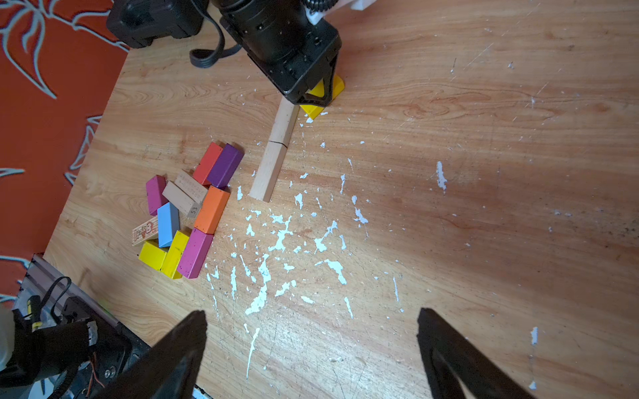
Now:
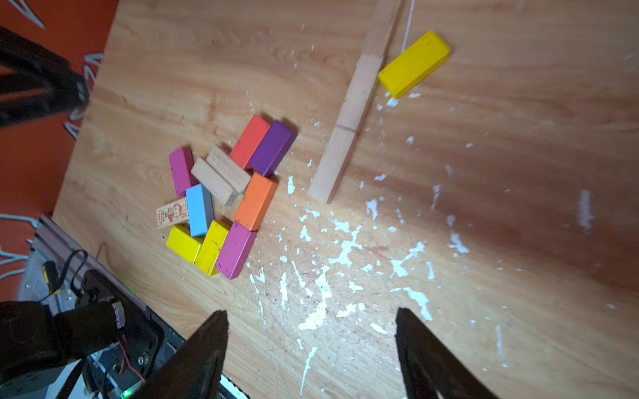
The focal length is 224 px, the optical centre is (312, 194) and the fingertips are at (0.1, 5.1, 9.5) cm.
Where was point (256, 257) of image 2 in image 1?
[212, 257]
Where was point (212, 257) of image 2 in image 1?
[175, 261]
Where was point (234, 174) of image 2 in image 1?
[195, 190]
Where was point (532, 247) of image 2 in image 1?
[410, 209]
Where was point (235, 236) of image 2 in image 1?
[194, 240]
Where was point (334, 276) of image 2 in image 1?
[272, 261]
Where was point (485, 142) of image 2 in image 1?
[372, 138]
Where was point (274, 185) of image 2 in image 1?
[226, 194]
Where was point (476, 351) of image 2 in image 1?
[380, 303]
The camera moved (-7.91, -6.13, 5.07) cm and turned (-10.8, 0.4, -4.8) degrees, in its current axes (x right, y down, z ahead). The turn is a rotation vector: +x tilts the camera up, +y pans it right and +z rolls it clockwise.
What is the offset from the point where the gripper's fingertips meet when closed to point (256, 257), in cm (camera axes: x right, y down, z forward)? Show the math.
In image 1: (212, 257)
Lens distortion: small
With the camera's turn undone = (212, 257) rotated by (10.8, -0.4, 4.8) degrees = (210, 205)
Disparity in y = 205 - 257 = -52 px
Pixels from centre = 205 - 194 = 11 px
Depth = (focal length * move down - pixels from centre * move ahead) / disparity = (224 * (-6.13) - 11 * 5.07) / (-52) = (-1373.12 - 55.77) / (-52) = -1428.89 / (-52) = 27.5 cm
Right of the camera: about -6.9 cm
Down from the camera: about 7.2 cm
From the fingertips = (right, down, depth) - fingertips = (-6.9, 7.2, 27.5) - (0.1, 5.1, 9.5) = (-7.0, 2.1, 18.0) cm
Would closing now pinch that exact spot? no
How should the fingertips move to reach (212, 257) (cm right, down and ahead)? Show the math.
In image 1: (175, 261)
Lens distortion: small
With the camera's turn undone = (175, 261) rotated by (10.8, -0.4, 4.8) degrees = (174, 206)
Disparity in y = 206 - 257 = -51 px
Pixels from centre = 206 - 194 = 12 px
Depth = (focal length * move down - pixels from centre * move ahead) / disparity = (224 * (-6.13) - 12 * 5.07) / (-51) = (-1373.12 - 60.84) / (-51) = -1433.96 / (-51) = 28.1 cm
Right of the camera: about -12.5 cm
Down from the camera: about 7.3 cm
From the fingertips = (right, down, depth) - fingertips = (-12.5, 7.3, 28.1) - (0.1, 5.1, 9.5) = (-12.6, 2.2, 18.6) cm
Would closing now pinch that exact spot? no
